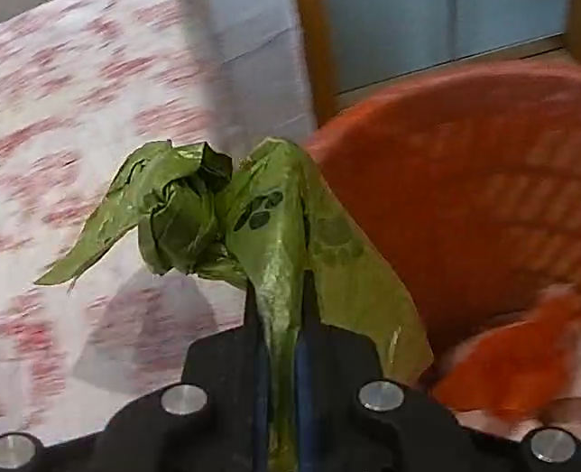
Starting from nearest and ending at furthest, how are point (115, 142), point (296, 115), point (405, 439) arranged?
point (405, 439) < point (115, 142) < point (296, 115)

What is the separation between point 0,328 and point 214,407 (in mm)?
190

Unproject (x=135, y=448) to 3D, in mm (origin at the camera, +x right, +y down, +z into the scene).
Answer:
(-20, 29, 68)

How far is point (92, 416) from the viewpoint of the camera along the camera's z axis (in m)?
0.192

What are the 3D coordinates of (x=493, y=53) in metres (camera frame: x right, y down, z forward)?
(0.638, -0.550, 1.574)

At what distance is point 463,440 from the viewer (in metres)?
0.071

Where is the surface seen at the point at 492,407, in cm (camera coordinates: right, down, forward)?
(13.9, 12.3, 35.7)

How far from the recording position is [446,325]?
17.54 inches

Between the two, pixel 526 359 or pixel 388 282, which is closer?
pixel 388 282

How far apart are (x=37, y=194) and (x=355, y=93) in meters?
1.350

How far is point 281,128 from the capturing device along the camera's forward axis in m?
1.201

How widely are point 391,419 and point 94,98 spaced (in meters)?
0.341

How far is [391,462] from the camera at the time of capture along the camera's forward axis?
0.237 ft

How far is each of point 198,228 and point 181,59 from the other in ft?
0.924

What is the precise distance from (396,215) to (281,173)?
0.795 feet

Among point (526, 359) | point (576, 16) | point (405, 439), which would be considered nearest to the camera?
point (405, 439)

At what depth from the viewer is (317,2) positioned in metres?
0.996

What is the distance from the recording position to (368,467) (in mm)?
71

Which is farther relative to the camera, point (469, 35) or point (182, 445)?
point (469, 35)

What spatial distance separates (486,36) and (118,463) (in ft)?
5.615

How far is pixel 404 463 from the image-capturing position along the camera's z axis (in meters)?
0.068

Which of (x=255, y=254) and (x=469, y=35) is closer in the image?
(x=255, y=254)

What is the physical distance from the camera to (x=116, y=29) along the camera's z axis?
0.438 meters
